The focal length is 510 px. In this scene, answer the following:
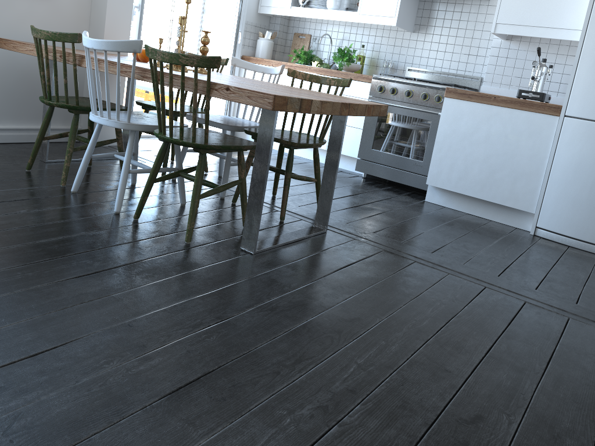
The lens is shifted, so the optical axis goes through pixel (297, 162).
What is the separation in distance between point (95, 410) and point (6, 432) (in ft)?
0.58

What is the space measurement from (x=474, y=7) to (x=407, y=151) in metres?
1.43

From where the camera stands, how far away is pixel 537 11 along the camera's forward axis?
365 centimetres

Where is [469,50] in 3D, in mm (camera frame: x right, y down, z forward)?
(1499, -968, 4453)

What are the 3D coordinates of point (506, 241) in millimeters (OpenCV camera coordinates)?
(1296, 492, 3174)

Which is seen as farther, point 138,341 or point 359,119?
point 359,119

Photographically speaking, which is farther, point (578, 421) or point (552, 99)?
point (552, 99)

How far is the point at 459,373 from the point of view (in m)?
1.57

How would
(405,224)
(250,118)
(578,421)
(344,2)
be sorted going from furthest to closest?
(344,2) → (250,118) → (405,224) → (578,421)

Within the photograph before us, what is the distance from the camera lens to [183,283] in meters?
1.87

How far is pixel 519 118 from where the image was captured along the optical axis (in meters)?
3.47

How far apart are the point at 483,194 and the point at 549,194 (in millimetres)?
429

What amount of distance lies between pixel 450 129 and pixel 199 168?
2.15 m

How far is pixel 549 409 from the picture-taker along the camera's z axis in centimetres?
146

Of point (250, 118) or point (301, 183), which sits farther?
point (301, 183)

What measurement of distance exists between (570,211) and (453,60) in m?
1.78

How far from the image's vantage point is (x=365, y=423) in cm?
127

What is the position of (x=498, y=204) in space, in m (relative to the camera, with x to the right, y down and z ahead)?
(1.43, 0.30, 3.64)

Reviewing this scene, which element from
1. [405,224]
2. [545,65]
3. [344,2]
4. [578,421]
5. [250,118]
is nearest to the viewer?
[578,421]

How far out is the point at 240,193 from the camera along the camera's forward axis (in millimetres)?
2542

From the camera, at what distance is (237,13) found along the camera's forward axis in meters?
4.96

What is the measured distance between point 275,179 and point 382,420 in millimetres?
2092

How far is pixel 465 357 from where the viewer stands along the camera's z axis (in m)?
1.67
